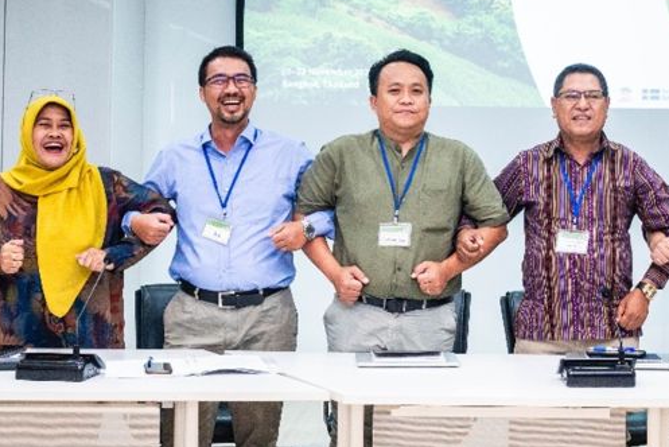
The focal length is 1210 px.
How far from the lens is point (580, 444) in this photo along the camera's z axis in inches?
136

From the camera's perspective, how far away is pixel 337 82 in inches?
255

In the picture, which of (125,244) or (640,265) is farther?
(640,265)

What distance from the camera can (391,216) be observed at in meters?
3.94

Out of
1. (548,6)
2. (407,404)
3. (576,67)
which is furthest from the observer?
(548,6)

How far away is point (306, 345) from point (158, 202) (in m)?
2.80

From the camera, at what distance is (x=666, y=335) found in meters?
6.51

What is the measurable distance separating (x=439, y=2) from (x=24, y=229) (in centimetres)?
323

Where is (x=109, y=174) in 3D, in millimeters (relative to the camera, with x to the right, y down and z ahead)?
(-754, -168, 4110)

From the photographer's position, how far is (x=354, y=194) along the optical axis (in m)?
3.97

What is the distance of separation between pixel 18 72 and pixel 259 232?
2.64 m

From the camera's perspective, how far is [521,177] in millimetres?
4040

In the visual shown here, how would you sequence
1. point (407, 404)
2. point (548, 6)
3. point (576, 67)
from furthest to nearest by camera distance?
point (548, 6)
point (576, 67)
point (407, 404)

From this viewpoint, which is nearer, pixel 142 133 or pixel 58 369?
pixel 58 369

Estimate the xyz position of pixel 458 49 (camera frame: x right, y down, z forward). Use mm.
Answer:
(672, -945, 6464)

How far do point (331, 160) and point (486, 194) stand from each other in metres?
0.53

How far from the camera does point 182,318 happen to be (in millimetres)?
4100

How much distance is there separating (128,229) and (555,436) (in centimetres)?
158

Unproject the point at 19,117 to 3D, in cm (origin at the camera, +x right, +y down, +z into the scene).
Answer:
(-160, -54, 622)

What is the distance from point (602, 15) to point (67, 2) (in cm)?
278

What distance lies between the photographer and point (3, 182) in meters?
3.98

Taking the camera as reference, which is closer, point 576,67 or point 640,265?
point 576,67

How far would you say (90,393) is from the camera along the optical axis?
3.21 m
